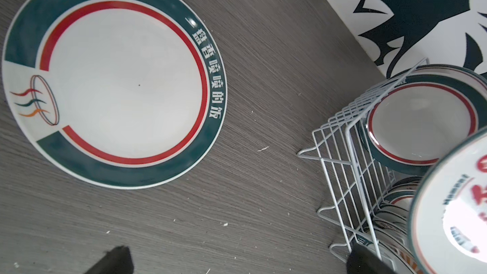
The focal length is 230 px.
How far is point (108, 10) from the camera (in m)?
0.211
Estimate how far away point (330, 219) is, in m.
0.426
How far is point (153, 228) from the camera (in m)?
0.250
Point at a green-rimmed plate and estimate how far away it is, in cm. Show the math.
Position in the image: (115, 79)
Opposite edges: (41, 153), (187, 6)
Apparent size = √((187 - 41)² + (153 - 6)²) = 207 px
Physical size ≈ 19.0 cm
Depth = focal length × physical size / apparent size = 230 × 19.0 / 207 = 21.1 cm
